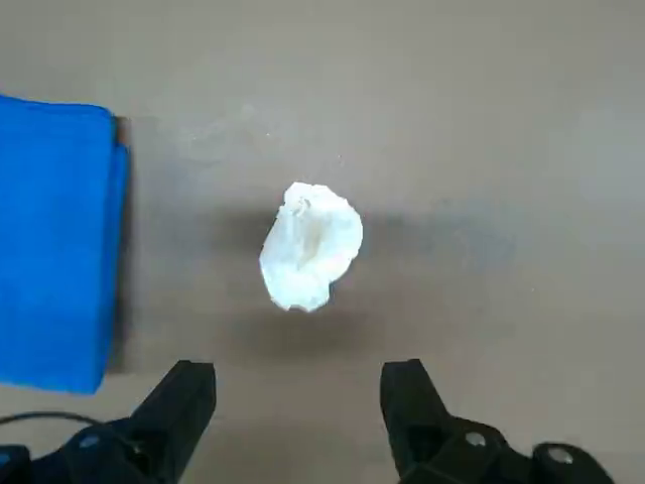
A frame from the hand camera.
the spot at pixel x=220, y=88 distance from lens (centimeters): 26.0
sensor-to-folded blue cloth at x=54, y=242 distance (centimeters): 23.9
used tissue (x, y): x=309, y=246
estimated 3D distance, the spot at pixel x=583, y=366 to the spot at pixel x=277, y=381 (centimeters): 24.6
